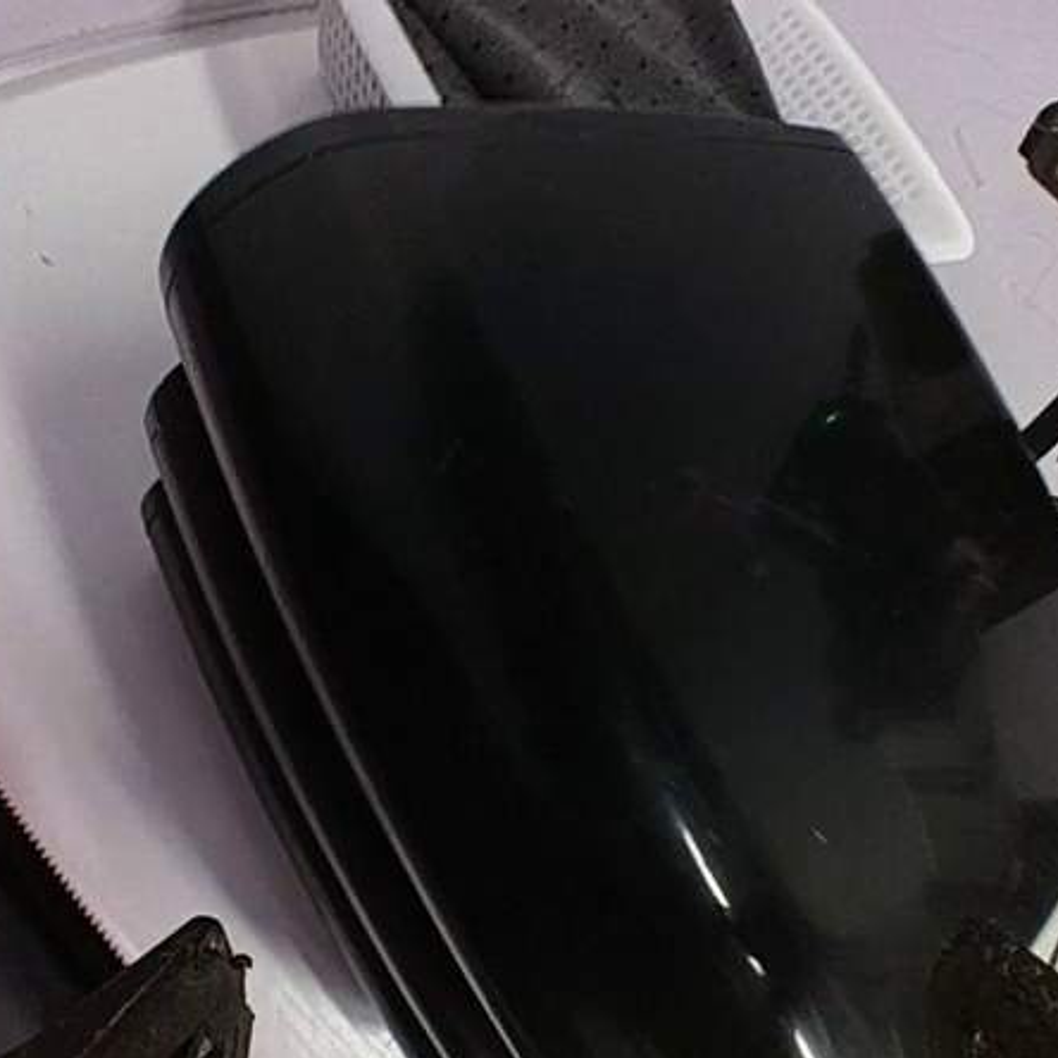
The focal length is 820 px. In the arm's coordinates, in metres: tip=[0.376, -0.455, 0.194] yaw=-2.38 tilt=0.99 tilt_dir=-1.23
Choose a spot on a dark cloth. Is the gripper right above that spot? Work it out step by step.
Dark cloth: pixel (577, 53)
Going straight down, the gripper lands at: (520, 968)
Offset right in the image ~ 0.040 m
Offset up in the image ~ 0.340 m
Image right, in the arm's axes = (cos(yaw), sin(yaw)) = (cos(-2.38), sin(-2.38)) = (-0.724, -0.690)
Image up, in the arm's axes = (-sin(yaw), cos(yaw)) = (0.690, -0.724)
Move = offset right * image right + offset up * image up = 0.040 * (-0.724, -0.690) + 0.340 * (0.690, -0.724) = (0.206, -0.274) m
New position = tip + move = (0.376, -0.455) + (0.206, -0.274) = (0.582, -0.729) m
Distance to move = sqrt(0.206**2 + (-0.274)**2) = 0.343 m
Lined up (within 0.02 m)? 0.343 >= 0.02, so no
